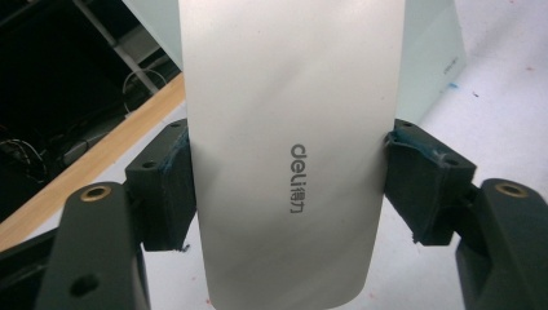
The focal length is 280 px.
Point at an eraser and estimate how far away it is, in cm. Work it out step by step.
Location: (291, 129)
Edge pixels: (193, 155), (383, 155)
Span in the image = 383 - 193 = 190 px
Physical span ~ 6.3 cm
Depth = focal length * physical span / span in the image = 280 * 6.3 / 190 = 9.3 cm
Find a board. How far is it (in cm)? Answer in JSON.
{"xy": [432, 58], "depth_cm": 23.6}
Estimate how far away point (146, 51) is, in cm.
153.0
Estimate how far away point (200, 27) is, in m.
0.079
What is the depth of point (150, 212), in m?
0.074
